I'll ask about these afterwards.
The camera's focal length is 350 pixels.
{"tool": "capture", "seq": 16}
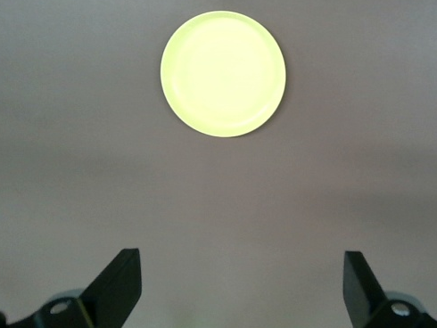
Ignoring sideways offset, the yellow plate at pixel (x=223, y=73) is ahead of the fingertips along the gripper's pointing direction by 38 cm.
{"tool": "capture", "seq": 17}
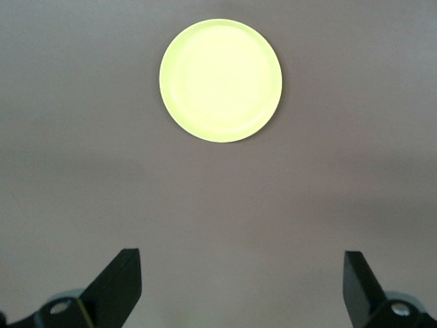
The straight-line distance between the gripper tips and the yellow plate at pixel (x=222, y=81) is 40 cm.
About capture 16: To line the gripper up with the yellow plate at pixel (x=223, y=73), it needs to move 5 cm left.
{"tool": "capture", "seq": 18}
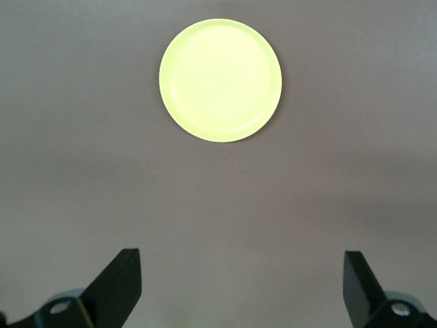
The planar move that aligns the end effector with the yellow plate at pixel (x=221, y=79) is 6 cm left and 10 cm up.
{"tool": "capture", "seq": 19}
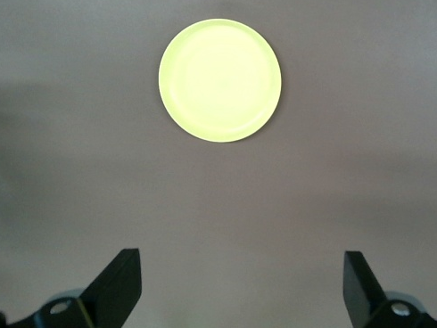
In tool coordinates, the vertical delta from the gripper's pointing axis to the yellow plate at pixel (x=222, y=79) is 10 cm up.
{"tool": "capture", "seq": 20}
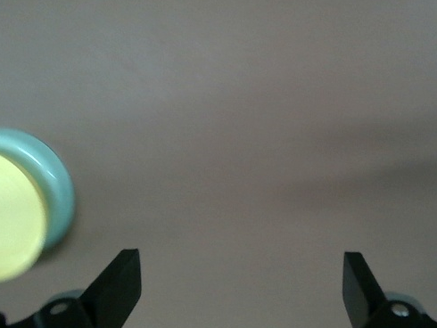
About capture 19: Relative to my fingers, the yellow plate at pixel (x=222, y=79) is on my left.
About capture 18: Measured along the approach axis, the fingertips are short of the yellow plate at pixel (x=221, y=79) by 39 cm.
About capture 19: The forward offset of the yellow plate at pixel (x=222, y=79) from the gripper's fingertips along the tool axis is 39 cm.
